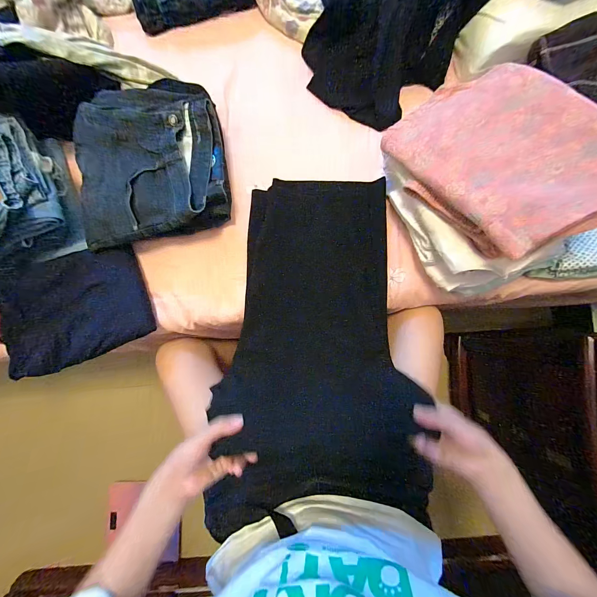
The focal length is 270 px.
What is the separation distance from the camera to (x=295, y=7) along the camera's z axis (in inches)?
21.13

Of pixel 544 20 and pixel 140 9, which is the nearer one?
pixel 544 20

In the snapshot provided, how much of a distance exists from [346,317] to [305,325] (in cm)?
8.2

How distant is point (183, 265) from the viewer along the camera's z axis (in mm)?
520

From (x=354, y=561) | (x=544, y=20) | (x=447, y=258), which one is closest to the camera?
(x=354, y=561)

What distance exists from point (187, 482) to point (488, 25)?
867mm

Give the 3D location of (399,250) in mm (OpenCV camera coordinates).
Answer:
(188, -89, 502)

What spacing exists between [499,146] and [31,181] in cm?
70.8

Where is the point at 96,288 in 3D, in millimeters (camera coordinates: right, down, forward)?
(-379, -18, 501)

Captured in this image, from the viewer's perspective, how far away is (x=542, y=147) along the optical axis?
13.63 inches

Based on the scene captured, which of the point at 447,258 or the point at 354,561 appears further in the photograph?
the point at 447,258

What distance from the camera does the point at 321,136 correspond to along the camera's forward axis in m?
0.558

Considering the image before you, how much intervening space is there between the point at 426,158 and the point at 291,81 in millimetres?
363

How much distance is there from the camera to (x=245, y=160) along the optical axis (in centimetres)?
54.3

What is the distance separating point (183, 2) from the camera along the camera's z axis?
0.559 metres

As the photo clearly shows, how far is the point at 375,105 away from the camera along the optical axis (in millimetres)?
536

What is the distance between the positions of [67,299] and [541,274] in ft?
2.834

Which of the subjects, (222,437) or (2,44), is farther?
(2,44)

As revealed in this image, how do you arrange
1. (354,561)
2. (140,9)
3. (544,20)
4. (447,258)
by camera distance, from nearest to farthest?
(354,561), (447,258), (544,20), (140,9)

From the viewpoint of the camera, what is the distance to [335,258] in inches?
20.68

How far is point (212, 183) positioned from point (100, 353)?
15.11 inches

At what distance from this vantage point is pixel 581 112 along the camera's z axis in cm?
33.9

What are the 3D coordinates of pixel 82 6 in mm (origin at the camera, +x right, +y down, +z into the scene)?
(-440, -593, 550)
